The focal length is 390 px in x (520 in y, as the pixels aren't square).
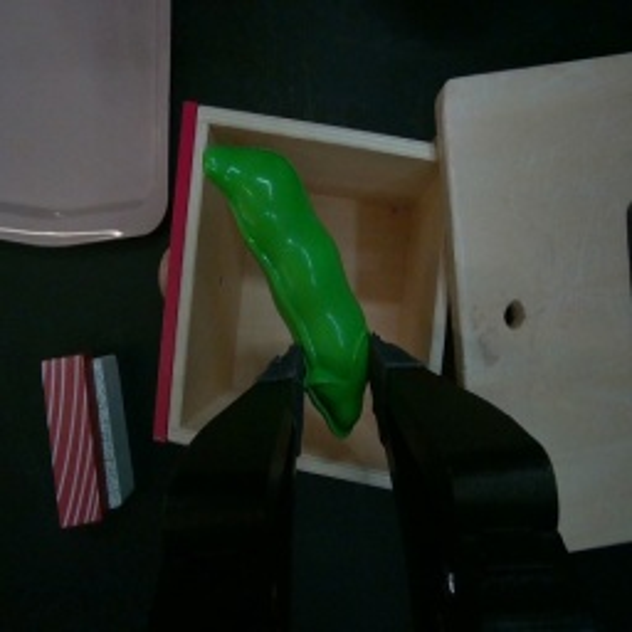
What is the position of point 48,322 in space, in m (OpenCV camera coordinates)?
(-0.167, 0.004, 0.237)

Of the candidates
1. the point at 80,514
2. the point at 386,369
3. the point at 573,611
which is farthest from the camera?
the point at 80,514

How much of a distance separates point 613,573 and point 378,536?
0.16 m

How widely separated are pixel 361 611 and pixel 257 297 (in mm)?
164

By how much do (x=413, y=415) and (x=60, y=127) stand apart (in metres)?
0.26

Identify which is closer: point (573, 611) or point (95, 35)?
point (573, 611)

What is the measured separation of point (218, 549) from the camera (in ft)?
0.23

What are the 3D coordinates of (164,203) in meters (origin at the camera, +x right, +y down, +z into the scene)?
(-0.094, -0.051, 0.236)

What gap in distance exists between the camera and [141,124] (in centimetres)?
24.1

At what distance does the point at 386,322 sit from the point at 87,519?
19.6cm

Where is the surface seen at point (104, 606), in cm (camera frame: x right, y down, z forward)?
(-13.2, 13.5, 23.7)

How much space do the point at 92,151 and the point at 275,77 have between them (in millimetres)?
120

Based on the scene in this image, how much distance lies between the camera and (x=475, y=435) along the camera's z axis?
0.262ft

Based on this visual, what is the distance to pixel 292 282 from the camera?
124 millimetres

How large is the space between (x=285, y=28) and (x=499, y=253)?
0.18 m

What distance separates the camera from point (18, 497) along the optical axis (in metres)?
0.23

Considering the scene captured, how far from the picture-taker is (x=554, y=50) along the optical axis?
0.26m

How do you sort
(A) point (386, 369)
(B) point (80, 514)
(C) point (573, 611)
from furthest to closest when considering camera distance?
(B) point (80, 514)
(A) point (386, 369)
(C) point (573, 611)

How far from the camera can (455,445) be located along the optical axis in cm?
7.8

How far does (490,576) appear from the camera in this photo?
6.7cm

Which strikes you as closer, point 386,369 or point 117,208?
point 386,369

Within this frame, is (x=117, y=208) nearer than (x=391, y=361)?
No

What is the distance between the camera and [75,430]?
0.22m
